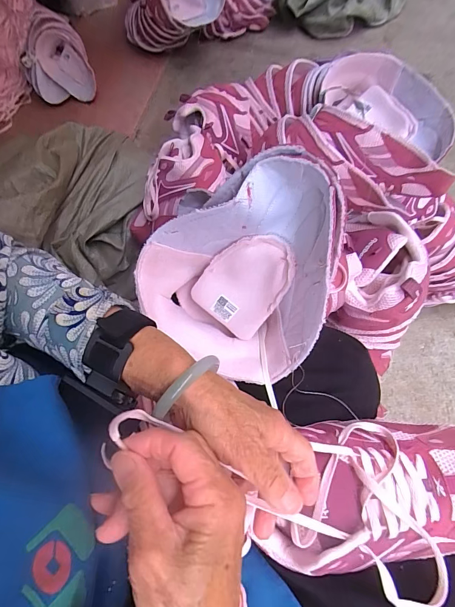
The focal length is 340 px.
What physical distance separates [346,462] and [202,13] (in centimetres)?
144.8

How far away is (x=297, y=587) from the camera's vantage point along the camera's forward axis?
294mm

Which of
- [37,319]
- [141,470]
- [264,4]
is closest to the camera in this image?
[141,470]

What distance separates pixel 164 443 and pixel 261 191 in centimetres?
19.4

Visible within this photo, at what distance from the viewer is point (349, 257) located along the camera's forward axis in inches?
16.42

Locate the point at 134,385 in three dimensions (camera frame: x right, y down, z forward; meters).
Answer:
(-0.071, 0.063, 0.259)

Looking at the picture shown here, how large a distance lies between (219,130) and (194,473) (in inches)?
24.31

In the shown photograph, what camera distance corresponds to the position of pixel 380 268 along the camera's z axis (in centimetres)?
42.6

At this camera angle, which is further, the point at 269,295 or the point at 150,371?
the point at 269,295

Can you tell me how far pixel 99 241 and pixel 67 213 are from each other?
134 millimetres

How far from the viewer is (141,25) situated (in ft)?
4.07

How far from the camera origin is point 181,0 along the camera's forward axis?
113.4cm

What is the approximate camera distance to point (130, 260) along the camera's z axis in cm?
77.3

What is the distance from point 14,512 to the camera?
0.633ft

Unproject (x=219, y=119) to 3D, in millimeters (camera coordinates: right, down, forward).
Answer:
(-16, -351, 645)

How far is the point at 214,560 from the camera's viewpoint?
172mm

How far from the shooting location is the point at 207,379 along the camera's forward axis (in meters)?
0.24

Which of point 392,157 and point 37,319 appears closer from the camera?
point 37,319

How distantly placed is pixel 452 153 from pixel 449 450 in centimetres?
102.6

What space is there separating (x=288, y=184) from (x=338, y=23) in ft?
4.58

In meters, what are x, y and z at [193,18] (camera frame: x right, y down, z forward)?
(-0.122, -1.012, 1.201)

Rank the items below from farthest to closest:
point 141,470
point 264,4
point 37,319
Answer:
point 264,4 > point 37,319 > point 141,470

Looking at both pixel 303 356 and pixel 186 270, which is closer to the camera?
pixel 303 356
